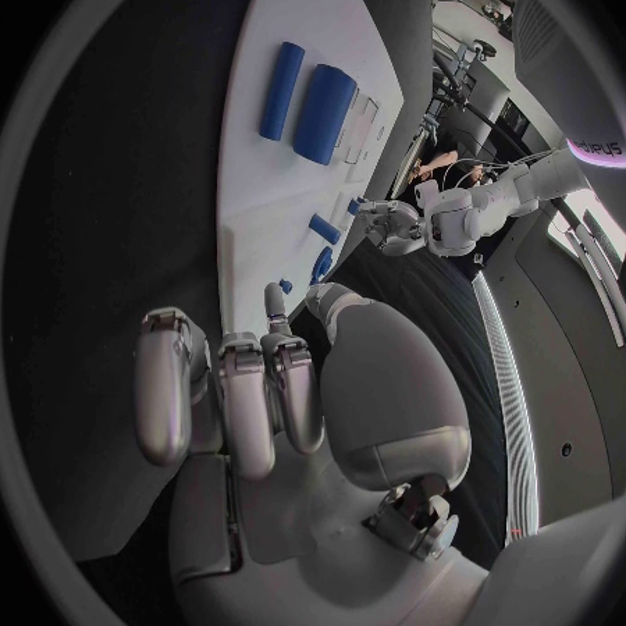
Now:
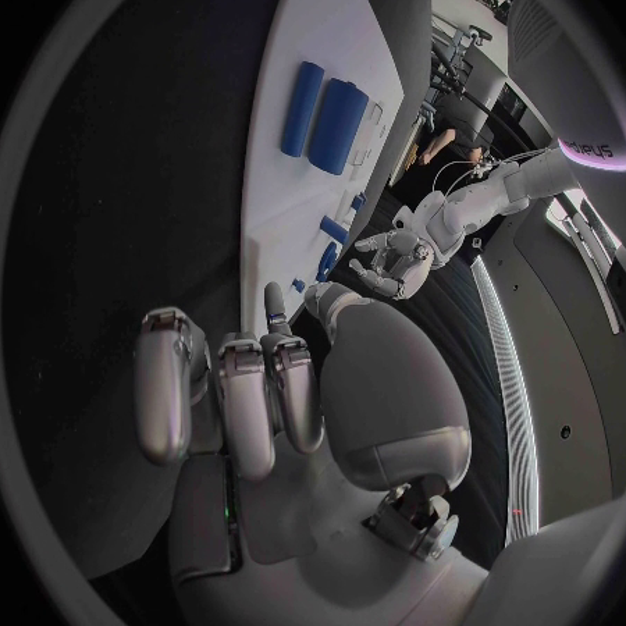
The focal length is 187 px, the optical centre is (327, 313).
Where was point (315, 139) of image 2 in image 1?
[299, 127]
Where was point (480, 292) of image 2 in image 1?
[481, 309]
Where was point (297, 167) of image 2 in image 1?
[281, 158]
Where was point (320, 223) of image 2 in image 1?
[310, 221]
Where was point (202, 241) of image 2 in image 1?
[173, 226]
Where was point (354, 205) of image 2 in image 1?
[350, 209]
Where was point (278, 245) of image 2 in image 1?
[259, 238]
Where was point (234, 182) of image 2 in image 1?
[209, 166]
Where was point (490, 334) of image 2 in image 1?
[490, 350]
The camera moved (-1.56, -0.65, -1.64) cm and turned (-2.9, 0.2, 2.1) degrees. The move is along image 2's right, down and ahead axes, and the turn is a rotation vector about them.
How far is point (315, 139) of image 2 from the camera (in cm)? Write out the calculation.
Same point in image 1: (299, 127)
Lens distortion: too large to triangulate
Depth by eye: about 12.7 cm
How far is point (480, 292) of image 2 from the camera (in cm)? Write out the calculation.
Same point in image 1: (481, 309)
Lens distortion: too large to triangulate
Depth by eye: about 212.4 cm
